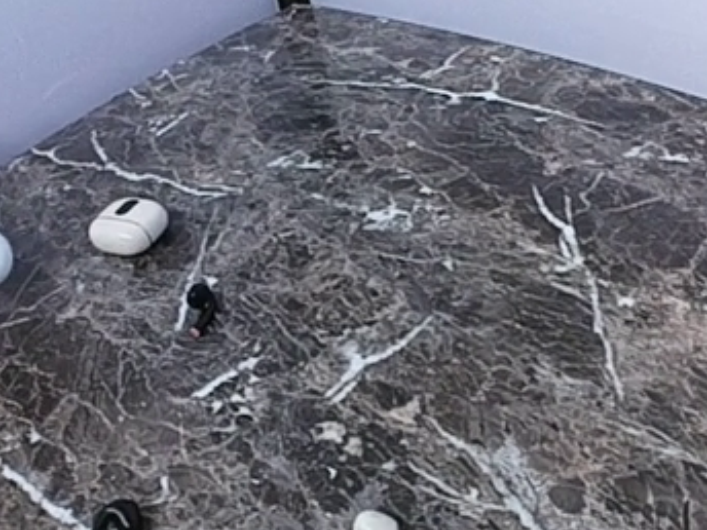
measured depth of the point at column 527, row 294: 35.6 cm
the point at column 276, row 358 or the point at column 609, row 528 nearer camera: the point at column 609, row 528
the point at column 130, row 220 depth: 44.7 cm
less depth (the point at column 455, row 471 vs the point at column 27, row 111): the point at column 455, row 471
camera-to-point at column 249, row 292 distance: 40.2 cm
the point at column 527, row 294 ↔ the point at column 455, row 471 distance: 11.1 cm
